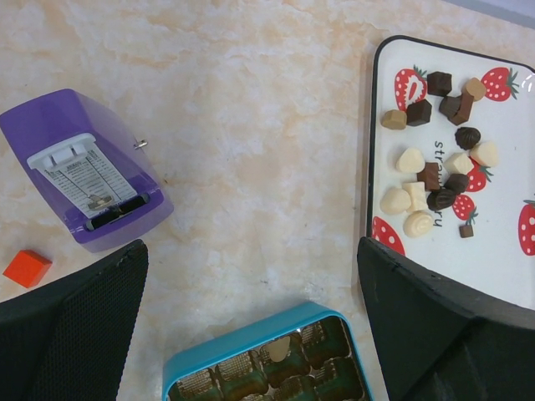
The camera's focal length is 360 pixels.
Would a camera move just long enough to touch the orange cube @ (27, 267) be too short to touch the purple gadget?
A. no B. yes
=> A.
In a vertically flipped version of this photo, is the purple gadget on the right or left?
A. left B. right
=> A.
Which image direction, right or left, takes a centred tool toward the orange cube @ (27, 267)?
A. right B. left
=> B.
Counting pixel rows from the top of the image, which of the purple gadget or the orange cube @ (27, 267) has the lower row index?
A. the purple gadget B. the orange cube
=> A.
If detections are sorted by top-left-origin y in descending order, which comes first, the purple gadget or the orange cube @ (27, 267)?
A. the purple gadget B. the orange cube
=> B.
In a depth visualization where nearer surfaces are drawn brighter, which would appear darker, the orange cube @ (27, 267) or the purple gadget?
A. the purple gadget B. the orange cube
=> B.
